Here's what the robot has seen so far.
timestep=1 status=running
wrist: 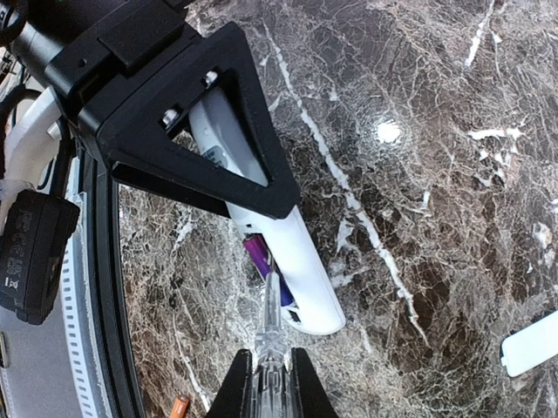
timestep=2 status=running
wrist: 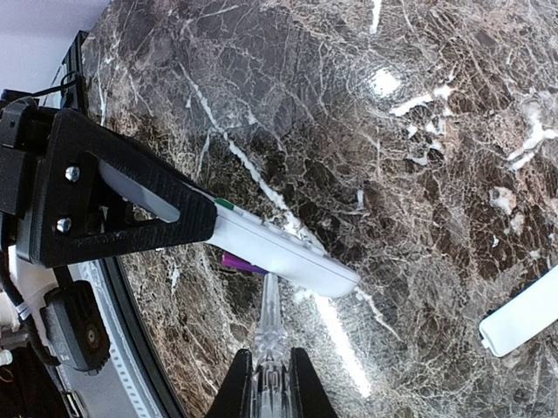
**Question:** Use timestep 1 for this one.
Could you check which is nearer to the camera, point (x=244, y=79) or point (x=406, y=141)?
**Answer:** Should be point (x=244, y=79).

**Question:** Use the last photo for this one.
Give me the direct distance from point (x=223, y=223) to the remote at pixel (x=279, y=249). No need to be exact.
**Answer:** Best guess: 1 inch.

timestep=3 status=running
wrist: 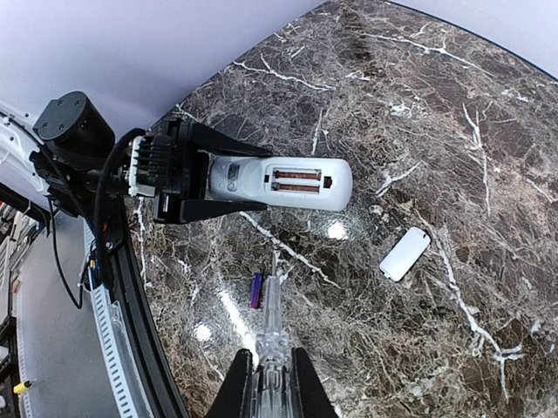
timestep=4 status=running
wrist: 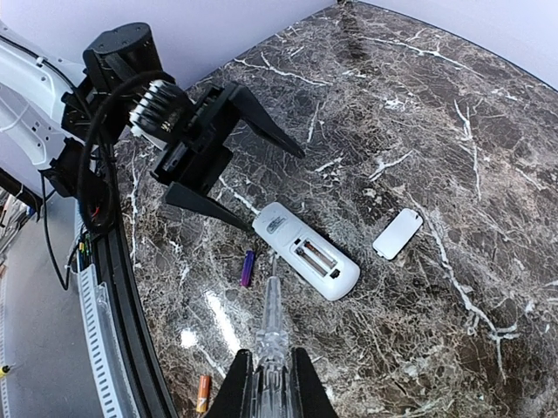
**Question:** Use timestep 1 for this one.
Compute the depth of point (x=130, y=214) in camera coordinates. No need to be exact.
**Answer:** Roughly 10 inches.

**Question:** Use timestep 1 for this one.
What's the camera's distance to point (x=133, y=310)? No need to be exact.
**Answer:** About 9 inches from the camera.

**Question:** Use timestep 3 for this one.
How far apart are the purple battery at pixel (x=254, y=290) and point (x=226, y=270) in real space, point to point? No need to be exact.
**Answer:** approx 2 inches

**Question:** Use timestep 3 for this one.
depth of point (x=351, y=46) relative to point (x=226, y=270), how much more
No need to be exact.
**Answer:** By about 4 inches.

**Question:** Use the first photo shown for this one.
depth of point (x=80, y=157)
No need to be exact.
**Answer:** 12 inches from the camera.

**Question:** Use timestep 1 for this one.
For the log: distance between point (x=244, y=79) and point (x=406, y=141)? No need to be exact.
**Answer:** Around 5 inches, point to point.

